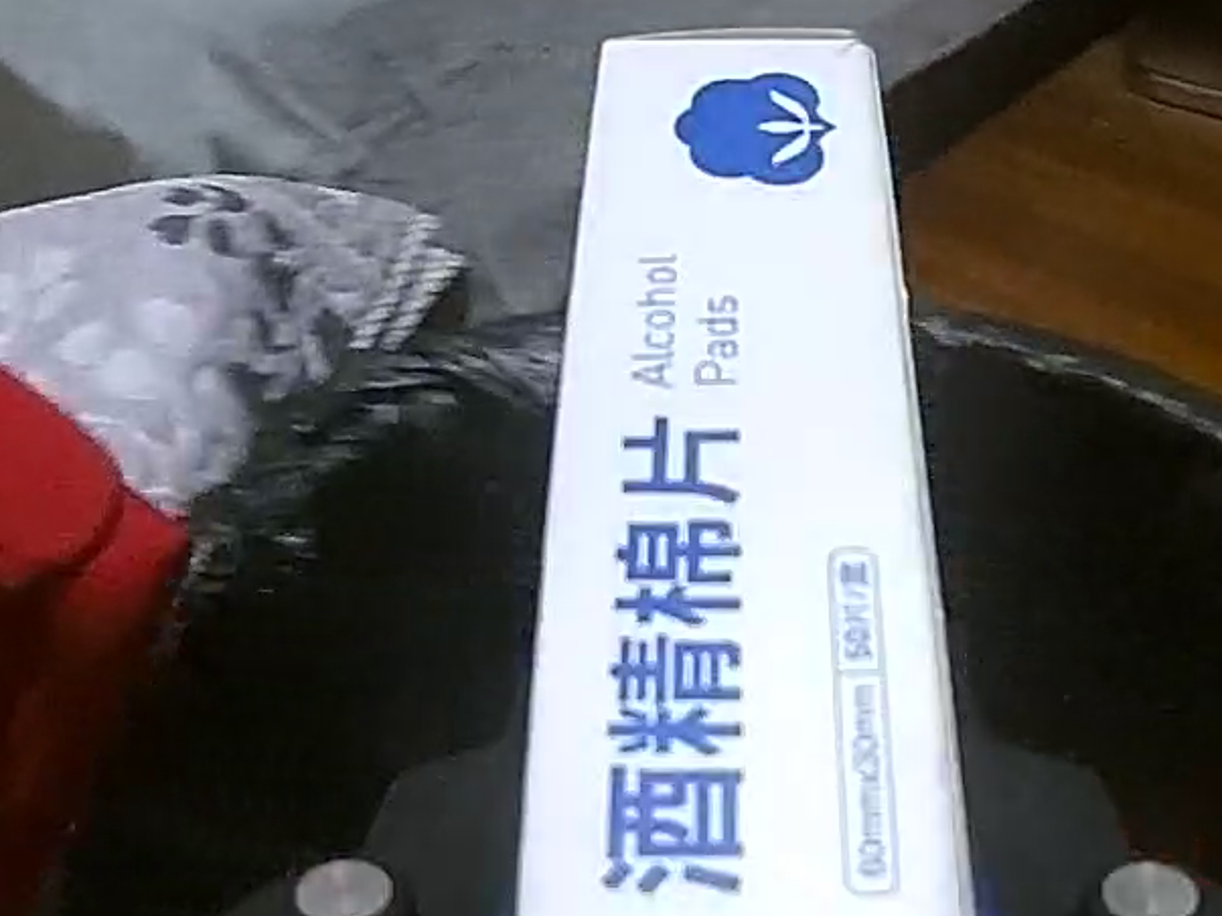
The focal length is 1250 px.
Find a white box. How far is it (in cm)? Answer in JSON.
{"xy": [744, 793], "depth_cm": 8.1}
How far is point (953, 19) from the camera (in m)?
1.233
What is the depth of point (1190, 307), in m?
1.154
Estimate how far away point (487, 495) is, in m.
0.324
